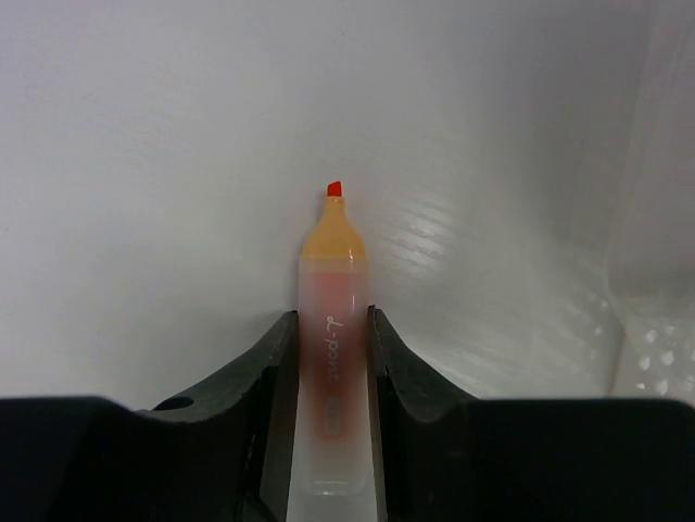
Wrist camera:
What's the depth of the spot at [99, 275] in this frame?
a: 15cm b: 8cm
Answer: a
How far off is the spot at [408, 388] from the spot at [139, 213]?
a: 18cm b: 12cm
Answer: b
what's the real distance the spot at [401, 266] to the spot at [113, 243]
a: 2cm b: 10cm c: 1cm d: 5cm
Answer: b
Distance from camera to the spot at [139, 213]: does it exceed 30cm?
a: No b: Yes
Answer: a
